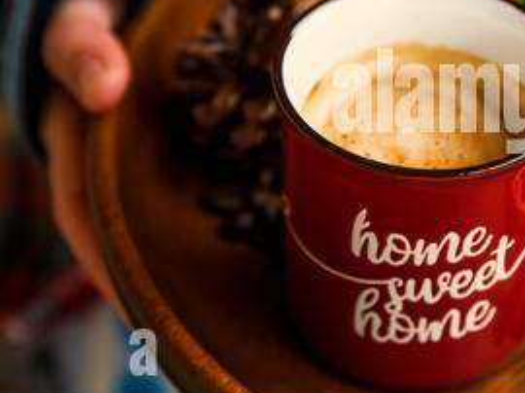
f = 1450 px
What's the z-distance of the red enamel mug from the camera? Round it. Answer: I'd say 15 inches.
